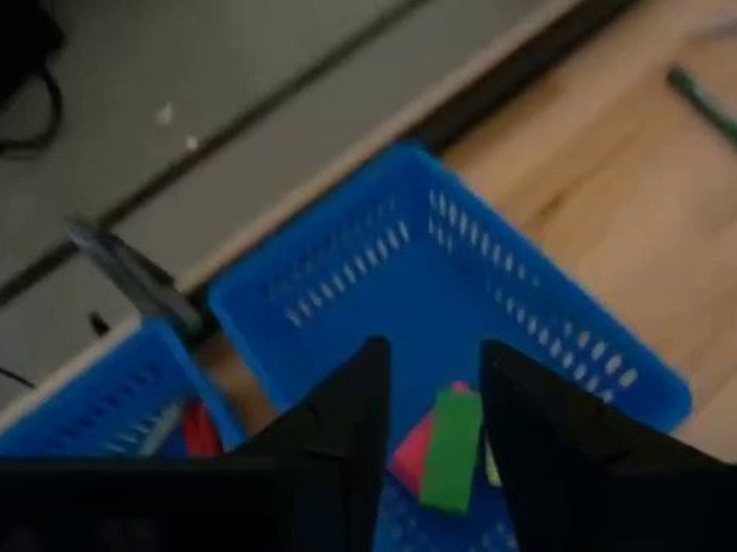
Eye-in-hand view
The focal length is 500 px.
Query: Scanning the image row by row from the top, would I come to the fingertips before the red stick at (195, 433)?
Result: Yes.
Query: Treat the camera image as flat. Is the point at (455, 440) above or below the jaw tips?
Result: Below.
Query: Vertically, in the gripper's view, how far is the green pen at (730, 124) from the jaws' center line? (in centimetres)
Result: 4.4cm up.
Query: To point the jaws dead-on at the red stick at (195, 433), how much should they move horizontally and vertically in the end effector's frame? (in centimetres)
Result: 10.4cm to the left, 8.9cm down.
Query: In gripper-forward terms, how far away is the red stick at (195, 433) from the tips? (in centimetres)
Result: 9.4cm.
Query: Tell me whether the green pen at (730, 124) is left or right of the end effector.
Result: Right.
